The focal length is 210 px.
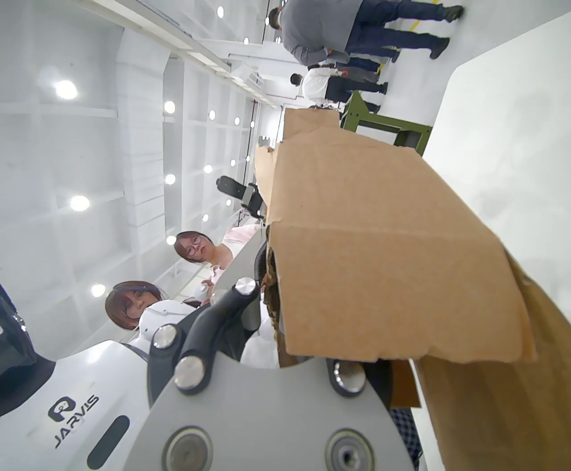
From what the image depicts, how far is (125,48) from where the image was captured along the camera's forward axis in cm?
321.9

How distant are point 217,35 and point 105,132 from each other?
125.06 inches

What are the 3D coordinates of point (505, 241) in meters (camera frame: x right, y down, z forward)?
(0.286, 0.018, 0.245)

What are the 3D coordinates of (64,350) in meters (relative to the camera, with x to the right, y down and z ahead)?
(-3.521, 2.048, 3.246)

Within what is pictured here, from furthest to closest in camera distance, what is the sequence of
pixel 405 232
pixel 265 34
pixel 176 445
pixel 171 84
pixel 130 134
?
pixel 265 34
pixel 171 84
pixel 130 134
pixel 405 232
pixel 176 445

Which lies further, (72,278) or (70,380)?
(72,278)

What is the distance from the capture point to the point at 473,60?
356mm

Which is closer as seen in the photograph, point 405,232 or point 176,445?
point 176,445

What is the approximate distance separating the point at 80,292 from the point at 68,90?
10.517 feet

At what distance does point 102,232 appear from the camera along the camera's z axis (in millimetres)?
3718

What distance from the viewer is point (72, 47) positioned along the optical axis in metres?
2.775

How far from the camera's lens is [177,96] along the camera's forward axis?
172.91 inches

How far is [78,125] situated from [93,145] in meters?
0.349

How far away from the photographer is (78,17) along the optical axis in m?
2.677

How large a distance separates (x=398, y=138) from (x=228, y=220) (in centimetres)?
614.1

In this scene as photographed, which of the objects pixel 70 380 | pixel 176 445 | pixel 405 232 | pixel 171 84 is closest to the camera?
pixel 176 445

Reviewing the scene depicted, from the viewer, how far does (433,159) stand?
0.452 meters

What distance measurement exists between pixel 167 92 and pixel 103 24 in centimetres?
147.0

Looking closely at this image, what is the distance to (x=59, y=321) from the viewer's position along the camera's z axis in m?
3.154

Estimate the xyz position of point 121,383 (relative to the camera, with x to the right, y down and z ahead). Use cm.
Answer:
(-25.0, 25.2, 32.2)

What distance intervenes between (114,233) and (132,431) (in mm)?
4645

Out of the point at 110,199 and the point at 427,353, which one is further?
the point at 110,199

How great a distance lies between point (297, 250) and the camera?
0.212 ft
